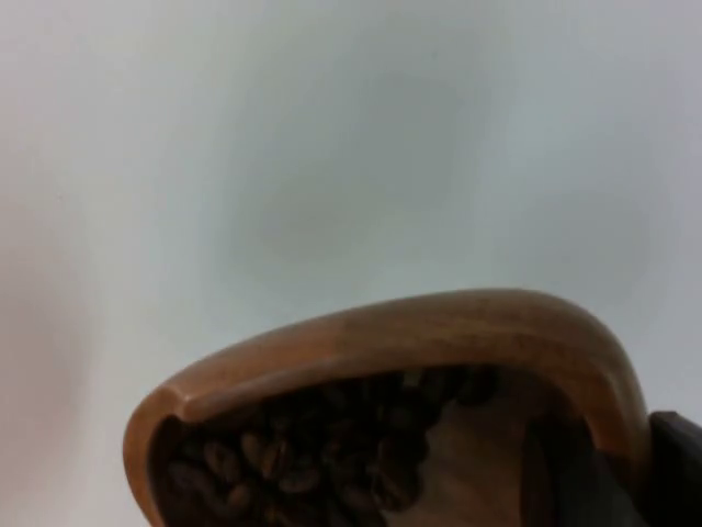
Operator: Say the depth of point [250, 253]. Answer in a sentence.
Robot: The estimated depth of point [250, 253] from the camera is 27.9 cm.
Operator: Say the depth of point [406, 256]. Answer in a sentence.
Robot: The estimated depth of point [406, 256] from the camera is 27.8 cm.
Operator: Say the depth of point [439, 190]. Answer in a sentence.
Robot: The estimated depth of point [439, 190] from the camera is 27.8 cm.
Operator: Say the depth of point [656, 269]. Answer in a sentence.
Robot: The estimated depth of point [656, 269] from the camera is 27.7 cm.
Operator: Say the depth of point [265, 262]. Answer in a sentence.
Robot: The estimated depth of point [265, 262] from the camera is 27.9 cm.
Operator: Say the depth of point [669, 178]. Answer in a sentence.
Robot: The estimated depth of point [669, 178] from the camera is 27.6 cm.
